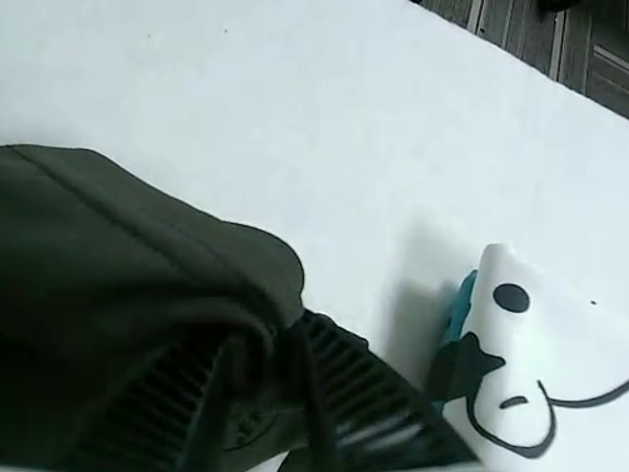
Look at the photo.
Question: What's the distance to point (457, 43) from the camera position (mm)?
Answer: 266

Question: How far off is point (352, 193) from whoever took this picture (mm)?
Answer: 221

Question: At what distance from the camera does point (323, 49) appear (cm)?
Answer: 23.9

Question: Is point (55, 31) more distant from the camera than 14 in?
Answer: No

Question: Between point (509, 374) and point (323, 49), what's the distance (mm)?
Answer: 146

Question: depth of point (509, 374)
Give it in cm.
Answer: 17.4

